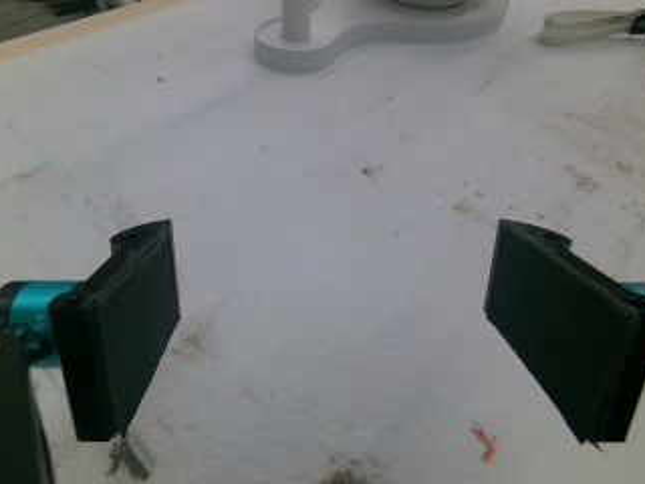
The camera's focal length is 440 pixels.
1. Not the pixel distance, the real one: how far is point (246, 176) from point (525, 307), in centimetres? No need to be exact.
16 cm
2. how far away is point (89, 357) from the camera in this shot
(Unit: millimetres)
67 mm
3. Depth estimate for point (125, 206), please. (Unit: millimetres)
207 mm
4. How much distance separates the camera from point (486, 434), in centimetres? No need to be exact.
15 cm
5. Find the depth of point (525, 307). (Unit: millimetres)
96 mm
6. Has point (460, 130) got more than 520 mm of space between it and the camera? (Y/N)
N
